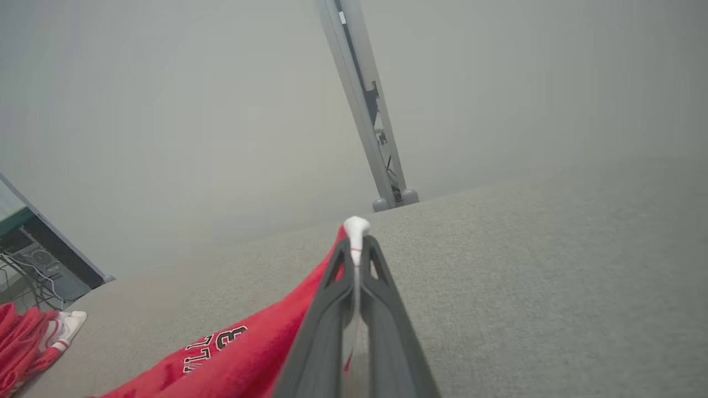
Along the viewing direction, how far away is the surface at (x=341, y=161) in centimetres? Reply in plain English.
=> The surface at (x=341, y=161) lies at roughly 62.5 cm from the camera.
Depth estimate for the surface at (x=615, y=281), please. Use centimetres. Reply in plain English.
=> The scene depth at the surface at (x=615, y=281) is 18.9 cm.
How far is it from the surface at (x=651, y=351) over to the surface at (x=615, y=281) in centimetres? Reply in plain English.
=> As the crow flies, the surface at (x=651, y=351) to the surface at (x=615, y=281) is 5.4 cm.
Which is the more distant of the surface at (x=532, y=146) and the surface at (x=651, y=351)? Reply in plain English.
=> Looking at the surface at (x=532, y=146) and the surface at (x=651, y=351), the one further back is the surface at (x=532, y=146).
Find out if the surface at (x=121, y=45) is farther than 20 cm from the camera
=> yes
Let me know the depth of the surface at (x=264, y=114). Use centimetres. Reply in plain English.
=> The camera sees the surface at (x=264, y=114) at a depth of 58.1 cm.
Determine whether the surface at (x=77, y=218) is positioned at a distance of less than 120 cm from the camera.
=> yes
